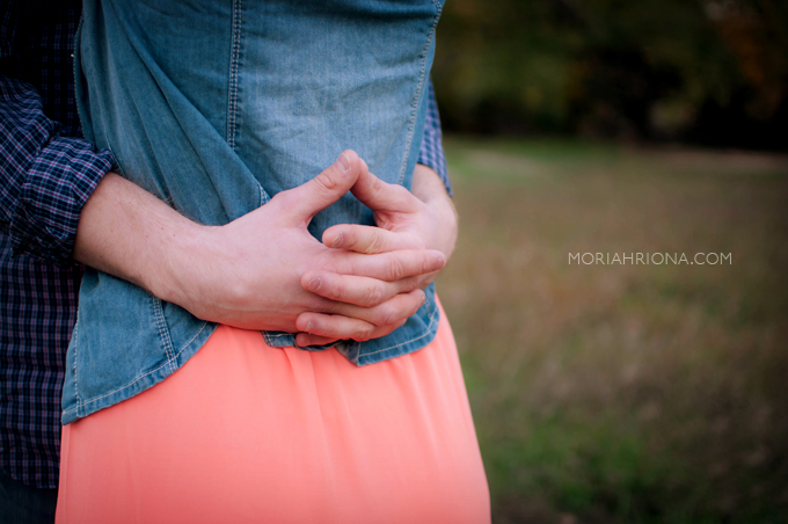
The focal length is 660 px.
### How far off is the plaid fabric cuff located at <56, 198> from whoever took this picture? Answer in cm. A rough figure will do.
47

### How far off is the point at <31, 199> from whoever took this picture? Answer in cm. A rough figure will do.
47

### How far off is the point at <13, 133> from whoever took this picture? Answer in cm. A rough figure will do.
47

### How far off is the point at <195, 210> from whoever took this picture? Answer in cm. A rough figure will do.
49

### How far off is the point at <358, 356> from whoever took this picture? Answer in cm. A rough figure will do.
52

